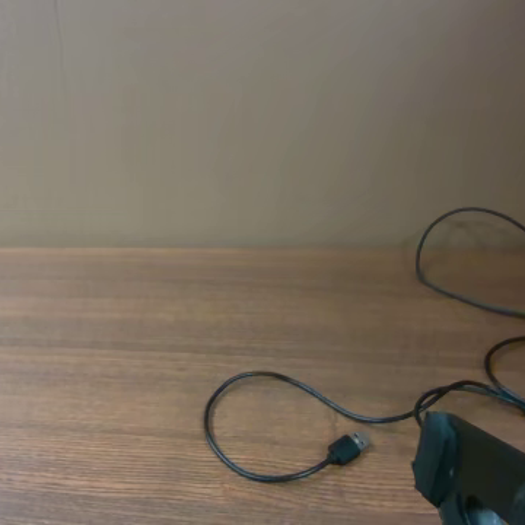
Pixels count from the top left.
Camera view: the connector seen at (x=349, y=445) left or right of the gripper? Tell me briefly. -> Pretty sure it's right.
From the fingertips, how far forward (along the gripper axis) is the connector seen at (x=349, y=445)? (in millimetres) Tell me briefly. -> The connector seen at (x=349, y=445): 168 mm.
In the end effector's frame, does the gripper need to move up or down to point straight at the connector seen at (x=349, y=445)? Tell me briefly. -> The gripper should go down.
